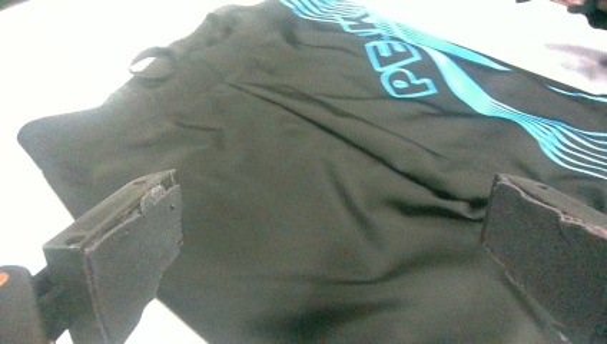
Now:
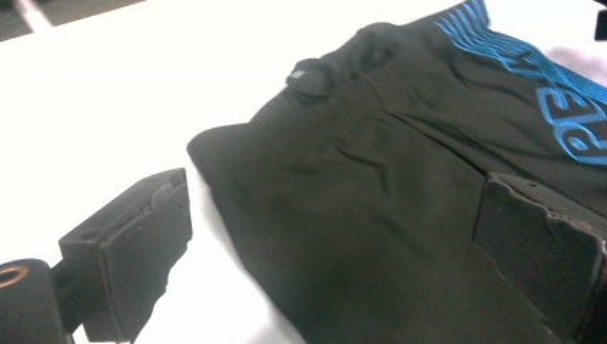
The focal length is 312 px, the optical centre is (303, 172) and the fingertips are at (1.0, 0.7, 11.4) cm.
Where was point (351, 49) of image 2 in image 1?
[199, 33]
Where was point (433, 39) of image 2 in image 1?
[271, 12]
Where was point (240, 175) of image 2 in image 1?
[75, 157]
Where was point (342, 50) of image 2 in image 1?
[192, 36]
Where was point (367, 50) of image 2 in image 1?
[211, 32]
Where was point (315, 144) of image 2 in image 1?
[153, 120]
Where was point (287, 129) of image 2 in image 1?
[128, 112]
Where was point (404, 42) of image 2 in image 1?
[246, 19]
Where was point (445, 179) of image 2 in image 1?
[278, 132]
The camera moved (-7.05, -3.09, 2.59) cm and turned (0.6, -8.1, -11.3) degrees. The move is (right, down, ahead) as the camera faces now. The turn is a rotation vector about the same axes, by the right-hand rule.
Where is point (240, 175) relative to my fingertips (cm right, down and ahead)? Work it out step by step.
Same point in image 1: (75, 157)
Lens distortion: small
Corrected for the turn = (75, 157) rotated by (-0.6, 8.1, 11.3) degrees = (143, 125)
Shift in x = 143 - 240 = -97 px
Pixels from centre = 143 - 303 = -160 px
Depth = (focal length * move right - pixels from centre * move ahead) / shift = (312 * (-7.05) - (-160) * 2.59) / (-97) = (-2199.6 - (-414.4)) / (-97) = -1785.2 / (-97) = 18.4 cm
Right of the camera = (x - centre x) * depth / focal length = (240 - 303) * 18.4 / 312 = -3.7 cm
Down from the camera = (y - centre y) * depth / focal length = (175 - 172) * 18.4 / 312 = 0.2 cm
Offset = (right, down, depth) - fingertips = (-3.7, 0.2, 18.4) - (1.0, 0.7, 11.4) = (-4.7, -0.5, 7.0) cm
Would closing now pinch that exact spot? no
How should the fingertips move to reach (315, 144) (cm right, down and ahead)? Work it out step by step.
Same point in image 1: (153, 120)
Lens distortion: small
Corrected for the turn = (153, 120) rotated by (-0.6, 8.1, 11.3) degrees = (216, 103)
Shift in x = 216 - 315 = -99 px
Pixels from centre = 216 - 303 = -87 px
Depth = (focal length * move right - pixels from centre * move ahead) / shift = (312 * (-7.05) - (-87) * 2.59) / (-99) = (-2199.6 - (-225.33)) / (-99) = -1974.27 / (-99) = 19.9 cm
Right of the camera = (x - centre x) * depth / focal length = (315 - 303) * 19.9 / 312 = 0.8 cm
Down from the camera = (y - centre y) * depth / focal length = (144 - 172) * 19.9 / 312 = -1.8 cm
Offset = (right, down, depth) - fingertips = (0.8, -1.8, 19.9) - (1.0, 0.7, 11.4) = (-0.2, -2.5, 8.5) cm
Would closing now pinch that exact spot? no
